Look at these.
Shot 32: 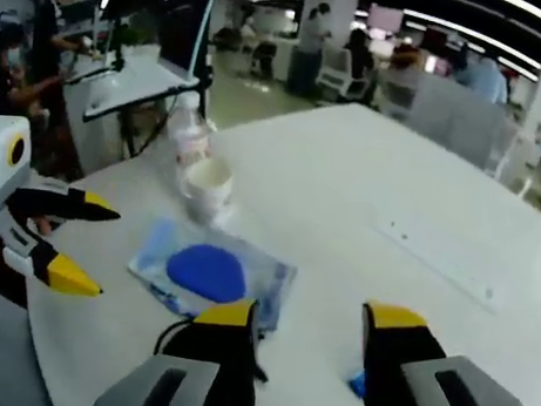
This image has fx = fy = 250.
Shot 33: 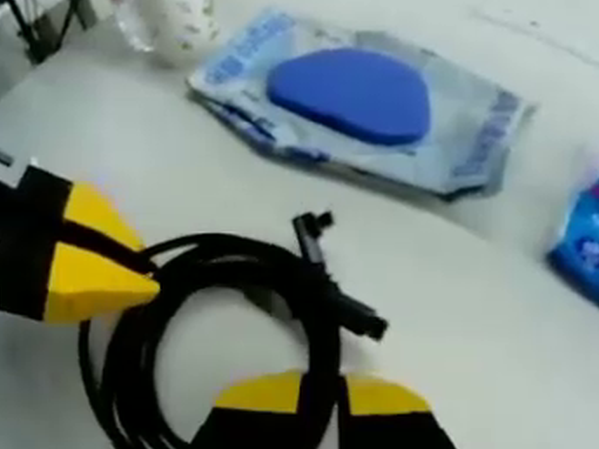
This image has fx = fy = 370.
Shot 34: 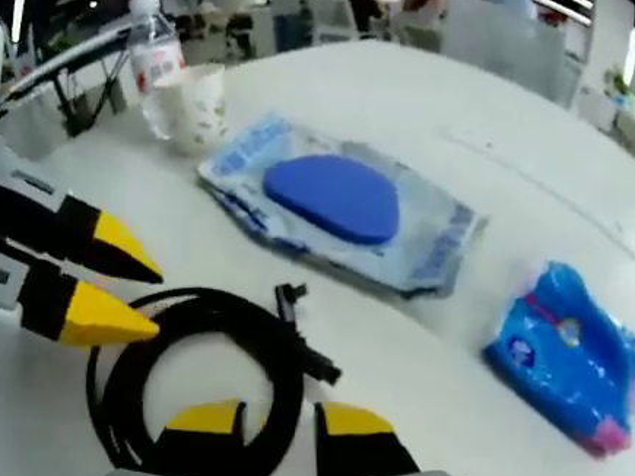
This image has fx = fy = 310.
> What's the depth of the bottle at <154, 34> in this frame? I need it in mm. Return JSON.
{"estimate_mm": 239}
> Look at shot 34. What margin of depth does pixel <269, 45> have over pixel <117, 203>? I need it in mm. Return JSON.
{"estimate_mm": 3163}
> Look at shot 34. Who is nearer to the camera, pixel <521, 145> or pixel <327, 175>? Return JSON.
{"estimate": "pixel <327, 175>"}
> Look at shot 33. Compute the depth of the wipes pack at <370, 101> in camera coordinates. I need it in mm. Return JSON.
{"estimate_mm": 203}
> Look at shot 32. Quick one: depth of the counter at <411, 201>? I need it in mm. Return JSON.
{"estimate_mm": 465}
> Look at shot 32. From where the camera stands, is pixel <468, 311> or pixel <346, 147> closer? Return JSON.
{"estimate": "pixel <468, 311>"}
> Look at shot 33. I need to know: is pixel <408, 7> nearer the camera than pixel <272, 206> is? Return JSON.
{"estimate": false}
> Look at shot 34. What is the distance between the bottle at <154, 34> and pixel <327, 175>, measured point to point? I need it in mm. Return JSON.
{"estimate_mm": 241}
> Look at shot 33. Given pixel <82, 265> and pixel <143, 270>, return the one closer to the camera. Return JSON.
{"estimate": "pixel <82, 265>"}
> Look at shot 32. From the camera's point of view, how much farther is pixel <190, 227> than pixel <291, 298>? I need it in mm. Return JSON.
{"estimate_mm": 77}
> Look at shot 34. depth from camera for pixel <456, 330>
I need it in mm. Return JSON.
{"estimate_mm": 159}
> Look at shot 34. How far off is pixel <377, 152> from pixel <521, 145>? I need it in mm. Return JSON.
{"estimate_mm": 252}
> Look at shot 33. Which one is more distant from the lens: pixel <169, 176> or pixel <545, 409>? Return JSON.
{"estimate": "pixel <169, 176>"}
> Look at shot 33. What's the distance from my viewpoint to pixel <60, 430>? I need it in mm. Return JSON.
{"estimate_mm": 127}
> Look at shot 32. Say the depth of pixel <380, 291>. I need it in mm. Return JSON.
{"estimate_mm": 305}
